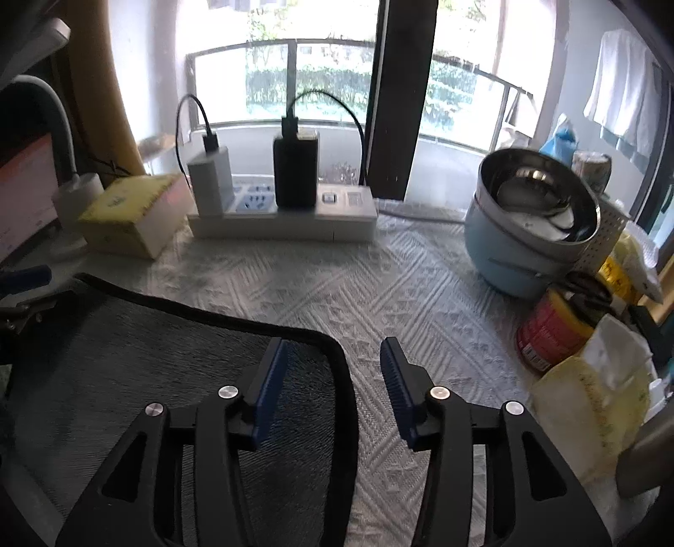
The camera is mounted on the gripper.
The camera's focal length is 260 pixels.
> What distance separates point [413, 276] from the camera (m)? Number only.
0.215
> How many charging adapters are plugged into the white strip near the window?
There are two adapters plugged into the strip.
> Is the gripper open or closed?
The gripper is open.
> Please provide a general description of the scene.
The photo shows a cluttered table beside a bright window, with a patterned light covering and a dark mat on its surface. A power strip and a yellow-topped box stand toward the back, while stacked bowls or pots, a red can and assorted packaging are gathered on the right. Two dark gripper fingers extend into view from the bottom.
